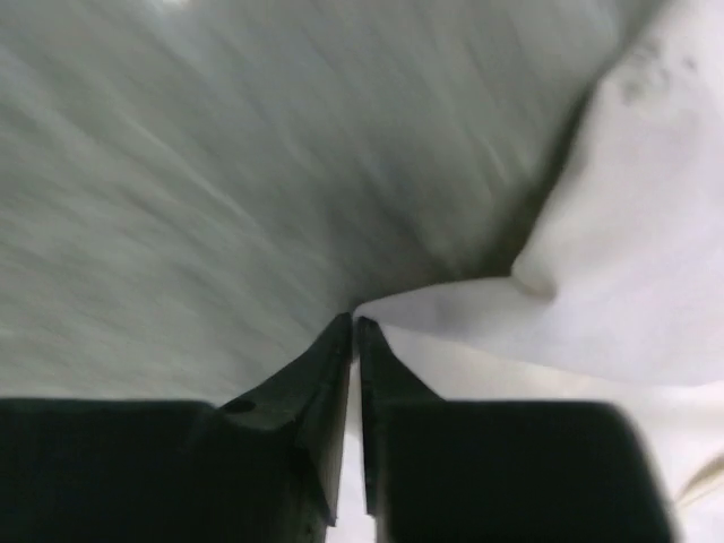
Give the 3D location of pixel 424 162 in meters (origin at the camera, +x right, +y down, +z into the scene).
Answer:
(0.016, -0.031, 0.129)

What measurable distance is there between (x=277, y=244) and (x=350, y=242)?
0.023 meters

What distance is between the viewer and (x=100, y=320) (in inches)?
6.00

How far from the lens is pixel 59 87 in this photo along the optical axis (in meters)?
0.112

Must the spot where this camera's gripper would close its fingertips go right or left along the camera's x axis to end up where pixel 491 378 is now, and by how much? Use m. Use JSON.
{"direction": "right", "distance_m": 0.052}

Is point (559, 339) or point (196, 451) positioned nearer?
point (196, 451)

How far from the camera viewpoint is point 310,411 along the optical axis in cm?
7.4

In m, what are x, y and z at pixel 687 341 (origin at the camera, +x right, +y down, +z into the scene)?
(0.123, 0.028, 0.171)

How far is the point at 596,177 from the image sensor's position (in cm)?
13.2

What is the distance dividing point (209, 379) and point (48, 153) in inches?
3.69

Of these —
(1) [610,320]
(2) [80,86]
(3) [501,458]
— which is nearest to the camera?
(3) [501,458]

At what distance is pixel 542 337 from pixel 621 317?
1.16 inches

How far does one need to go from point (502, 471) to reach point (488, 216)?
117 mm

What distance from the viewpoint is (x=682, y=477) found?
217 millimetres

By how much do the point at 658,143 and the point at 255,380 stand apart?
158 millimetres

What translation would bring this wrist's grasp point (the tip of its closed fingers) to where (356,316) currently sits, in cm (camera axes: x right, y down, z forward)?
(0.0, -0.2, 0.7)

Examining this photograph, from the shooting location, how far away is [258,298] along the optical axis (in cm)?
15.2

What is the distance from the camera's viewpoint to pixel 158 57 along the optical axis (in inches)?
4.31

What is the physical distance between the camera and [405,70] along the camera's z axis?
115 mm

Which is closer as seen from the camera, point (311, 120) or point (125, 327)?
point (311, 120)

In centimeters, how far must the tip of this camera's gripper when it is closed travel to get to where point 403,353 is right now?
2.7

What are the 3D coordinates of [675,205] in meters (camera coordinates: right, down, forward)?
(0.095, -0.020, 0.137)

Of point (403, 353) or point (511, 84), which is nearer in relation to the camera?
point (511, 84)

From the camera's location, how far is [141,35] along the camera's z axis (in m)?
0.107

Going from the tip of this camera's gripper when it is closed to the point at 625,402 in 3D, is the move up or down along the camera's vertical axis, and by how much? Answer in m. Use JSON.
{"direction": "down", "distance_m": 0.038}

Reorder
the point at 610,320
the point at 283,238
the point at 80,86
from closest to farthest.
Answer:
1. the point at 80,86
2. the point at 283,238
3. the point at 610,320

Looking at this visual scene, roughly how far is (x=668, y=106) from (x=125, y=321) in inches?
7.18
